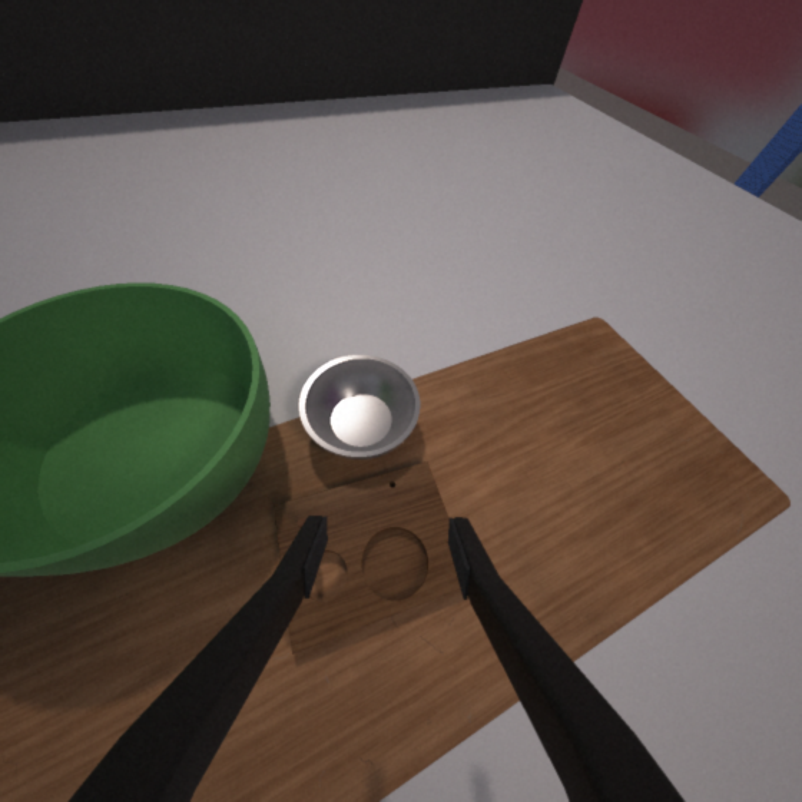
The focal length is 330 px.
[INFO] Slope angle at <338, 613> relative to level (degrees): 0
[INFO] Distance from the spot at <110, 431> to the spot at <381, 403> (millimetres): 207
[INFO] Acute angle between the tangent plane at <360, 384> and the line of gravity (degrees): 45
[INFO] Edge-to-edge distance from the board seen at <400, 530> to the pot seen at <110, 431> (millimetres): 23
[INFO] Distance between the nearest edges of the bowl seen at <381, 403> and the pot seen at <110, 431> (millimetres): 20
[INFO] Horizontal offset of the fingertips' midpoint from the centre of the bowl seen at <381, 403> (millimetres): 111
